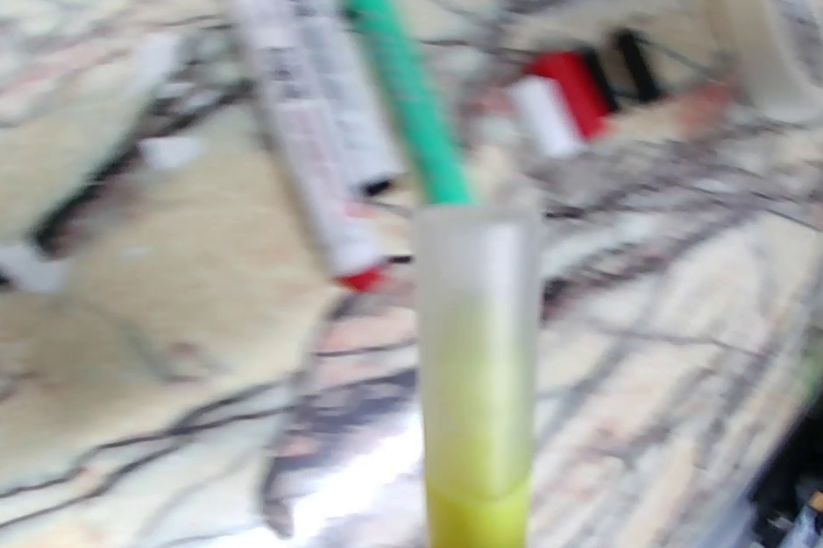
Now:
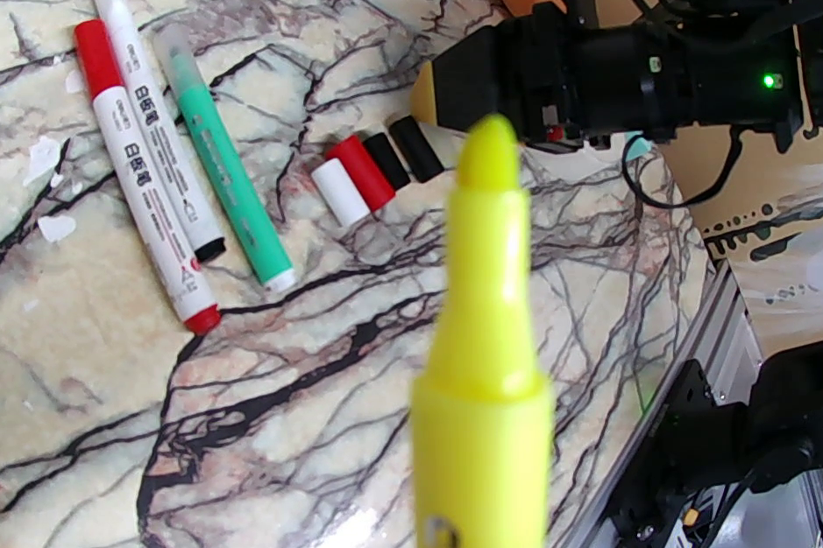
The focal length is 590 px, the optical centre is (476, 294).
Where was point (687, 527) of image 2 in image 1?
[815, 513]
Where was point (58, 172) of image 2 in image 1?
[174, 79]
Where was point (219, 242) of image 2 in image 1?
[384, 178]
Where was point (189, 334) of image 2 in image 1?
[340, 290]
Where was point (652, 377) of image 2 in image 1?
[822, 351]
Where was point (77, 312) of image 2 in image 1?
[195, 260]
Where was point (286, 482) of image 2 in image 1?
hidden
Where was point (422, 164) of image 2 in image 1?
[636, 88]
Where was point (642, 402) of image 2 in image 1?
[808, 378]
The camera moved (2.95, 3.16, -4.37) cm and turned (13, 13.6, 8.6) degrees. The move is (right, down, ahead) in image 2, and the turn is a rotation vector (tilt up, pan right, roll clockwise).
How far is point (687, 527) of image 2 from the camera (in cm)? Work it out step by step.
In image 1: (815, 513)
Lens distortion: too large to triangulate
Depth by eye ≈ 42.6 cm
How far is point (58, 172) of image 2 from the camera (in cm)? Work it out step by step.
In image 1: (174, 79)
Lens distortion: too large to triangulate
Depth by eye ≈ 17.8 cm
